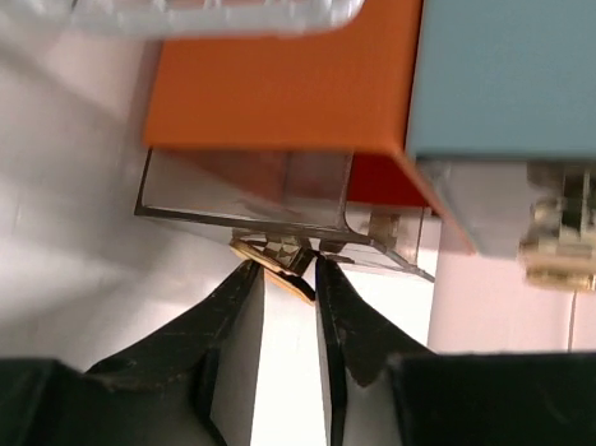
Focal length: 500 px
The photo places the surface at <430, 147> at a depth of 10.0 cm.
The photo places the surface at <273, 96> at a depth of 11.8 cm.
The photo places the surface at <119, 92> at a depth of 13.3 cm.
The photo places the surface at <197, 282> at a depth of 17.1 cm.
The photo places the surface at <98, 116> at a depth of 12.8 cm.
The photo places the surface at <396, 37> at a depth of 10.7 cm.
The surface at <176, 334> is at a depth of 8.8 cm.
